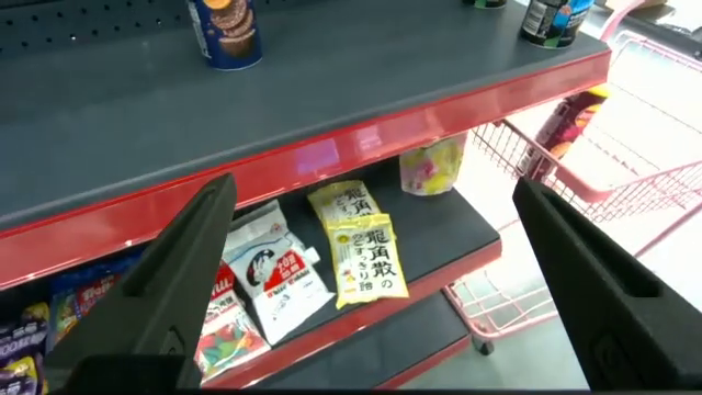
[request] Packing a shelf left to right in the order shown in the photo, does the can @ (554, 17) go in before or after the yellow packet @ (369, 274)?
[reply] after
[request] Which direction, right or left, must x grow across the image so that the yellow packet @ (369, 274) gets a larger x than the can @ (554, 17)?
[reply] left
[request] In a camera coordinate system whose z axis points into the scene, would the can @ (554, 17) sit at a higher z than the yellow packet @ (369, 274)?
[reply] no
